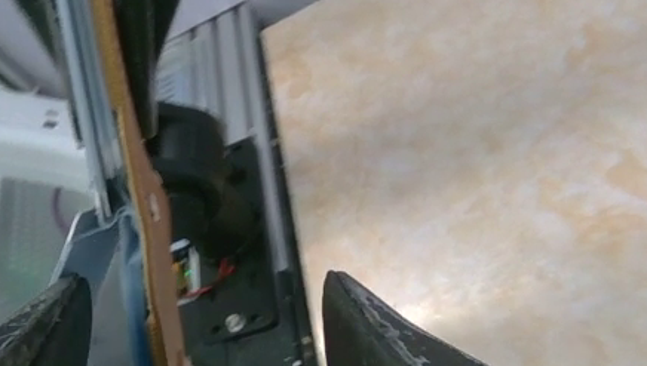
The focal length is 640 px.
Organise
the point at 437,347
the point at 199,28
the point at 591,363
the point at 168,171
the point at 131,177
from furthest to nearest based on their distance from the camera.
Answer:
1. the point at 199,28
2. the point at 168,171
3. the point at 591,363
4. the point at 131,177
5. the point at 437,347

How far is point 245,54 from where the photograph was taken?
2.294 ft

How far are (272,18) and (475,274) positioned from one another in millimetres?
434

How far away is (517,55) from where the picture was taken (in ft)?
1.819

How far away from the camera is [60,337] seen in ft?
0.356

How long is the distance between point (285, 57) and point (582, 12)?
0.899 ft

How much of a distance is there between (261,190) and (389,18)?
0.210 meters

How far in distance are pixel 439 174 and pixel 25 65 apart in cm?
52.2

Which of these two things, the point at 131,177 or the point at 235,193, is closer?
the point at 131,177

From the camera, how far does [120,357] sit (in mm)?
548

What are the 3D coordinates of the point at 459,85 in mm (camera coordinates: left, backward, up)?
(-111, -563, 82)

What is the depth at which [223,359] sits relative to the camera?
50.8 cm

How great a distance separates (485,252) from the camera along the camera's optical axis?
47.6cm

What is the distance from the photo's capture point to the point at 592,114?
1.639 ft

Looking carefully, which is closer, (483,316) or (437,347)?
(437,347)

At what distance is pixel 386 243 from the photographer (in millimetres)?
512

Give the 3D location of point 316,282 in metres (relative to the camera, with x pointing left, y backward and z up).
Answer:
(0.007, -0.519, -0.080)

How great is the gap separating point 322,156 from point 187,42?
28.0 centimetres

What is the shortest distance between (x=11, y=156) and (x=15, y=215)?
0.336 metres

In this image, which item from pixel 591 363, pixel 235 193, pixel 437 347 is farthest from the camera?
pixel 235 193

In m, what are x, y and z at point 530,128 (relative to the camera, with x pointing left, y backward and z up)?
(-0.153, -0.514, 0.041)

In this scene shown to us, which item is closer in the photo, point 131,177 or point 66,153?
point 131,177

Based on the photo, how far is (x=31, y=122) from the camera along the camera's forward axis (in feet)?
1.391
